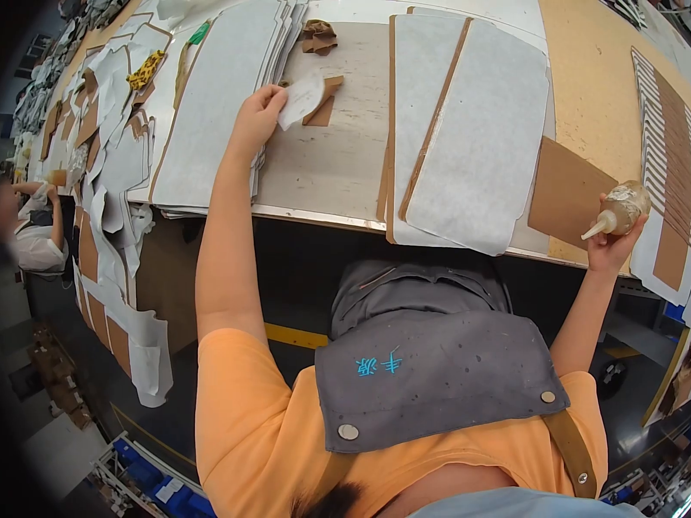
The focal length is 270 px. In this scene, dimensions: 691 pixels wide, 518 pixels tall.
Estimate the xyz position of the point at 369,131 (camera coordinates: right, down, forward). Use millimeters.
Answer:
(32, -191, 366)

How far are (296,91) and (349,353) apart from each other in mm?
320

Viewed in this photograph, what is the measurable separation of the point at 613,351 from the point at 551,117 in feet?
4.147

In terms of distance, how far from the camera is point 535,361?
201mm

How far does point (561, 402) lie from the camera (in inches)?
5.98

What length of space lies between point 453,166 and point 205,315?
38.3 centimetres

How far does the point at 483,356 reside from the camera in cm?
21.7

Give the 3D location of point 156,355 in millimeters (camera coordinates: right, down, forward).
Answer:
(-562, 280, 593)

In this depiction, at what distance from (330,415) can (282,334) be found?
62.53 inches

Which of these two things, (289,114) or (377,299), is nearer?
(289,114)

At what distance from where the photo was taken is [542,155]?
1.033ft

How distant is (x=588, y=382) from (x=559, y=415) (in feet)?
0.385

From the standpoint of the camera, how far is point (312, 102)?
0.894 ft

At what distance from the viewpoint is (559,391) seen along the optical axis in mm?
164

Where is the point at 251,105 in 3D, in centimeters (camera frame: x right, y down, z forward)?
(-12.5, -19.2, 28.2)

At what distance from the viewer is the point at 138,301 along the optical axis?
54.6 cm

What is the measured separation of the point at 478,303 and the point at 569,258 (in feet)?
0.609

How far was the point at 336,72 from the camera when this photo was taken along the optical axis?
0.357 metres

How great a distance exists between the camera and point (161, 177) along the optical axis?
0.374 metres
